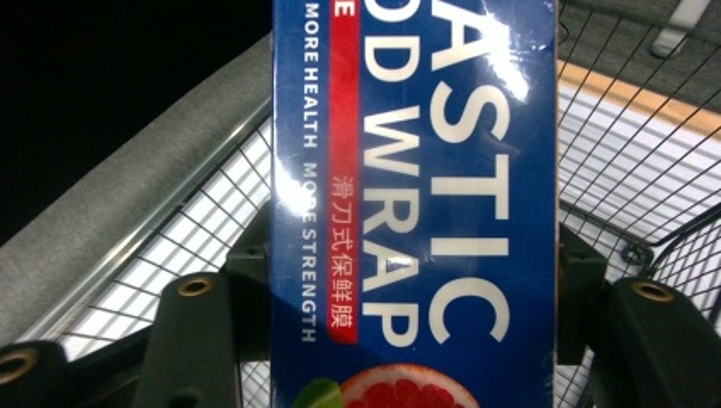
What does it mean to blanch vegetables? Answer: Boil briefly, then chill in ice water
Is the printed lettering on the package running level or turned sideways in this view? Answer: Turned sideways
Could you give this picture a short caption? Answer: Blue package held over a wire basket
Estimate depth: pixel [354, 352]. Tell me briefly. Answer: Somewhere near 6.4 centimeters.
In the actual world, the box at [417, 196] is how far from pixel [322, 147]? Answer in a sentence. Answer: It comes to 1.9 centimeters.
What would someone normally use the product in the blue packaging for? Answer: Covering and keeping food fresh
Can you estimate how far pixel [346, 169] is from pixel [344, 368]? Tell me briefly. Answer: About 3.5 centimeters apart.
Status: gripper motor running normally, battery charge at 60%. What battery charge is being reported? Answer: 60%
